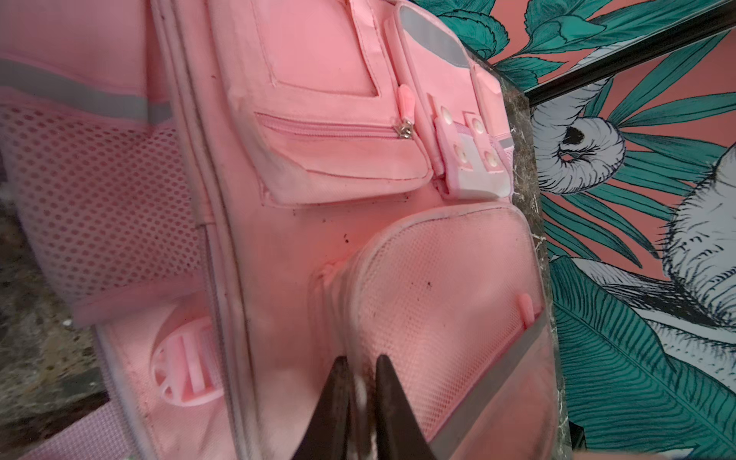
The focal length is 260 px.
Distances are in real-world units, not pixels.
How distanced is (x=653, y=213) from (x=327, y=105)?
2.261 feet

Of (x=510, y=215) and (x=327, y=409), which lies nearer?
(x=327, y=409)

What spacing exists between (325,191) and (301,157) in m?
0.017

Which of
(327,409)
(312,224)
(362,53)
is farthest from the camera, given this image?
(362,53)

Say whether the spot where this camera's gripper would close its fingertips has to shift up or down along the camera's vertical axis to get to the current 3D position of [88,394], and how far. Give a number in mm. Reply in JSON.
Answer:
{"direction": "down", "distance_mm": 25}

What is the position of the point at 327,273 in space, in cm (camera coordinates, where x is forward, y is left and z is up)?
(10.6, 1.4, -2.0)

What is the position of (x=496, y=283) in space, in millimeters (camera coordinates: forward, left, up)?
(164, -86, -37)

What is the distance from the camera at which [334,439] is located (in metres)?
0.061

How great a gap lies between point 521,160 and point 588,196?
0.653 ft

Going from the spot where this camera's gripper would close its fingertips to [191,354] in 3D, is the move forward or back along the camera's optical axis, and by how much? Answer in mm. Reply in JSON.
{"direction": "forward", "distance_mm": 33}

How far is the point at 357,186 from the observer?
12.5cm

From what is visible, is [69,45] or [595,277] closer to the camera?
[69,45]

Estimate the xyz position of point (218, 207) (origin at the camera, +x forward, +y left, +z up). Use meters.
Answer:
(0.092, 0.050, 0.005)

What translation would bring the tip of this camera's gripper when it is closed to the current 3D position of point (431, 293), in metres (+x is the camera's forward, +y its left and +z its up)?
(0.028, -0.034, 0.020)

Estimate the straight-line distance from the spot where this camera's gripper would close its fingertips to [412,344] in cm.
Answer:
2.6

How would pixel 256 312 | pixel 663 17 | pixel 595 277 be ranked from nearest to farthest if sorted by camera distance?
pixel 256 312, pixel 663 17, pixel 595 277

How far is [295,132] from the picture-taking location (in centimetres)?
11.6

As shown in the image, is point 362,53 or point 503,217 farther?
point 503,217

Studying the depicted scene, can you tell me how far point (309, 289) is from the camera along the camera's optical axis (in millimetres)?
104

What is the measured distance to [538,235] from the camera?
536 mm

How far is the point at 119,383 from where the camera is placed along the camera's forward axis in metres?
0.117

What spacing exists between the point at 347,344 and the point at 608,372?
746 millimetres

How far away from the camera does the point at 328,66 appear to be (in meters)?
0.141

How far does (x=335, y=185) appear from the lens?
0.117m

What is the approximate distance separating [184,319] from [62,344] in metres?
0.049

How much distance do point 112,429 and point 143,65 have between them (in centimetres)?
16.2

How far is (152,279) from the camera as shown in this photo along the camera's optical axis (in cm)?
11.9
